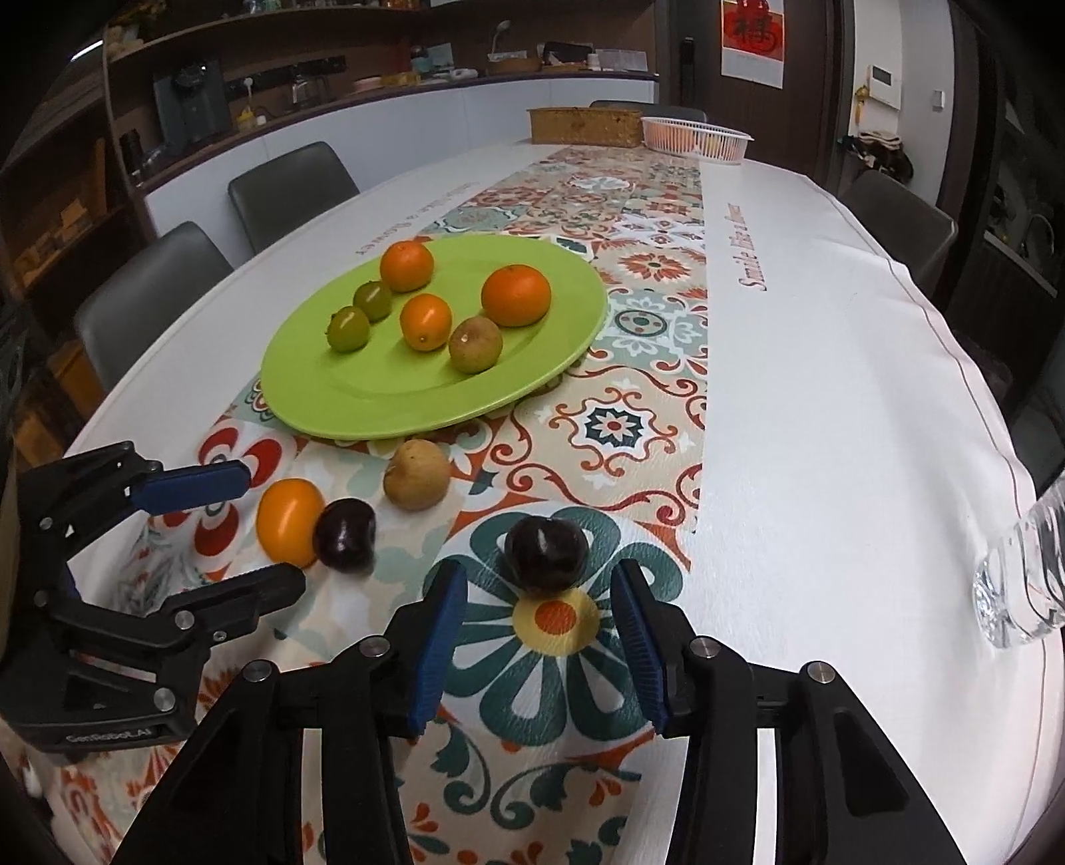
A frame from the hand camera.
which is deeper the green plate @ column 312, row 393 or the woven box @ column 582, row 126
(A) the woven box (B) the green plate
(A) the woven box
Roughly how far is the orange fruit @ column 289, row 519 from the woven box @ column 582, row 126 in the actual scene?
(A) 176.1 cm (B) 99.0 cm
(B) 99.0 cm
Depth comparison between the brown fruit @ column 417, row 474 and the white basket @ column 696, row 136: which is farther?
(A) the white basket (B) the brown fruit
(A) the white basket
What does the brown fruit @ column 417, row 474 measure across?
(A) 4.0 cm (B) 2.5 cm
(B) 2.5 cm
